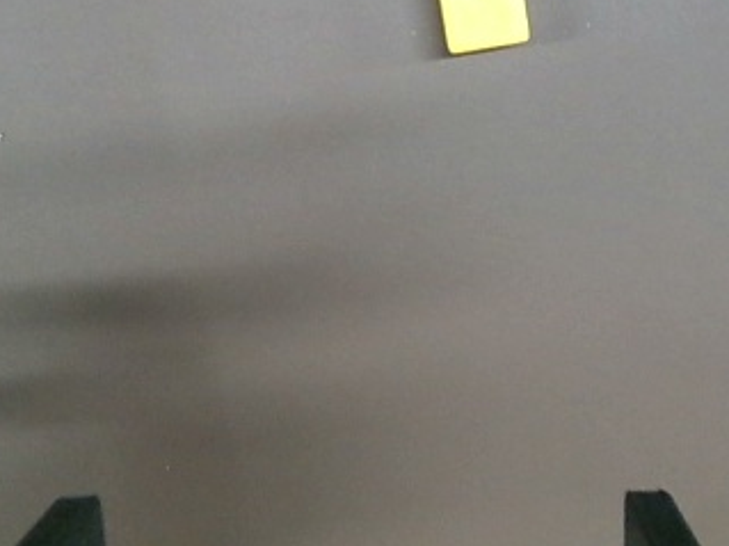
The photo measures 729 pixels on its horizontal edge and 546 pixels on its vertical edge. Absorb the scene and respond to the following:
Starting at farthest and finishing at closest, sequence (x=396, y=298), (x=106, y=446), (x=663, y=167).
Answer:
(x=106, y=446) > (x=396, y=298) > (x=663, y=167)

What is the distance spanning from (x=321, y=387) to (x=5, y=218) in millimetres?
248

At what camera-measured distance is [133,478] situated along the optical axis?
67.8 centimetres

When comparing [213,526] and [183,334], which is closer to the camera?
[183,334]

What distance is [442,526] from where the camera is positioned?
67.3 cm

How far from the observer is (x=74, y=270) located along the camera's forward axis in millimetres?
632

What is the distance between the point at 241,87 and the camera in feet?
1.917

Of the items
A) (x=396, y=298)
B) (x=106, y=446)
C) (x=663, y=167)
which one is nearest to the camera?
(x=663, y=167)

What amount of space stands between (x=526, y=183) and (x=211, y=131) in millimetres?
215

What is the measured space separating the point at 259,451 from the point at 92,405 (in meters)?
0.124

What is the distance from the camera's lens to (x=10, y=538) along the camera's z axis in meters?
0.700

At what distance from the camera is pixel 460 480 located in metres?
0.661

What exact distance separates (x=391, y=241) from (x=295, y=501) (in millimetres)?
212

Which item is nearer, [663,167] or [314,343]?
[663,167]

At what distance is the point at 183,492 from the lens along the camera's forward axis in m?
0.679

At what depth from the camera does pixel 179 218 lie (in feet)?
2.016

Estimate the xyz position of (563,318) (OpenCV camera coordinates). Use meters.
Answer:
(0.139, 0.031, 0.617)

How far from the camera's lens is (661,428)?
0.637 m

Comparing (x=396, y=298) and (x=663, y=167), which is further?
(x=396, y=298)

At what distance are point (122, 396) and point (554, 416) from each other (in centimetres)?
31.0

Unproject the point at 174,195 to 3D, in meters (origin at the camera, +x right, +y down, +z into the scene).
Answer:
(-0.128, -0.054, 0.610)

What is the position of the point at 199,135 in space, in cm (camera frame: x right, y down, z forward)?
(-11.0, -9.3, 59.6)

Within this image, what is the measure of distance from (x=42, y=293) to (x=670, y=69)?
0.457 m
